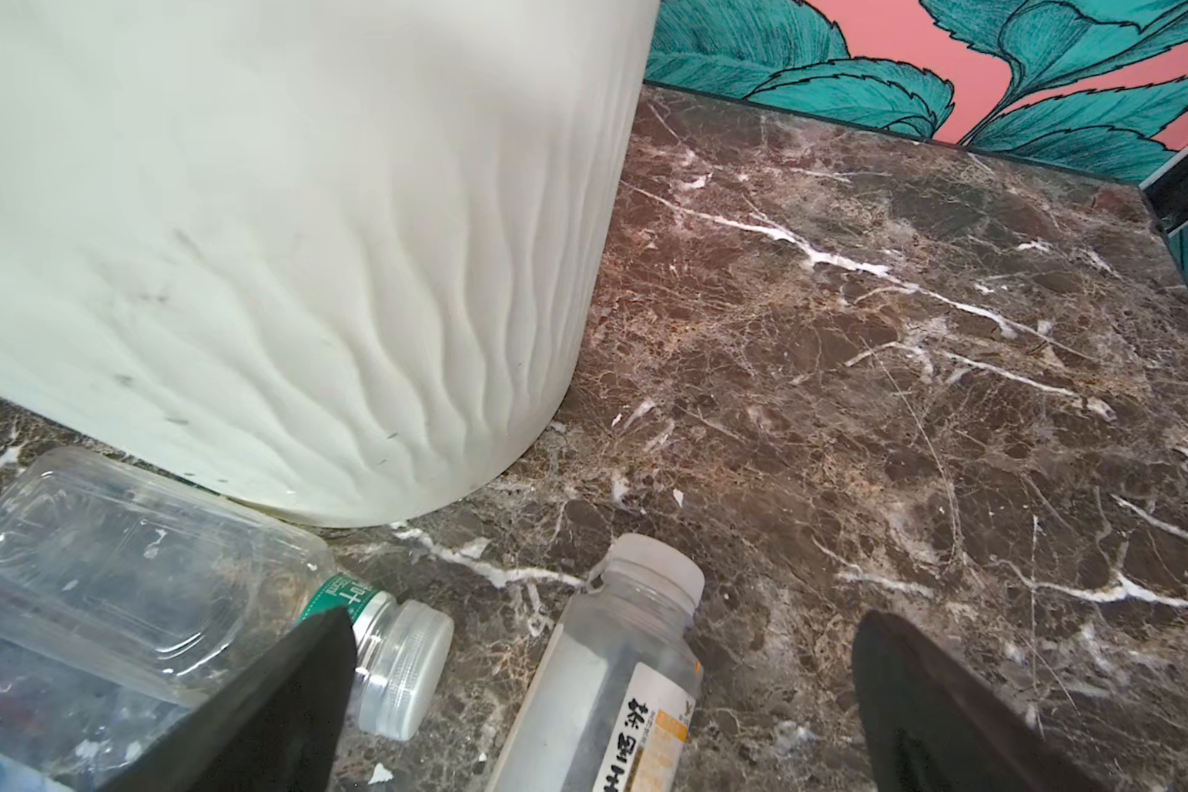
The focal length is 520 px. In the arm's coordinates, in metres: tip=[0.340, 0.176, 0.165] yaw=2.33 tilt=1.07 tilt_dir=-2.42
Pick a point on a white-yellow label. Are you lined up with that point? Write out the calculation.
White-yellow label: pixel (649, 729)
Going straight down, the gripper lands at: (575, 679)
Offset right in the image ≈ 0.024 m
Offset up in the image ≈ -0.014 m
Image right, in the arm's axes = (cos(yaw), sin(yaw)) = (cos(2.33), sin(2.33)) = (-0.688, 0.725)
Image up, in the arm's axes = (-sin(yaw), cos(yaw)) = (-0.725, -0.688)
Move = offset right × image right + offset up × image up = 0.024 × (-0.688, 0.725) + (-0.014) × (-0.725, -0.688) = (-0.006, 0.027) m
New position = tip + move = (0.340, 0.176) + (-0.006, 0.027) = (0.334, 0.203) m
Length of the move = √((-0.006)² + 0.027²) = 0.028 m
Lined up (within 0.02 m)? 0.028 ≥ 0.02, so no
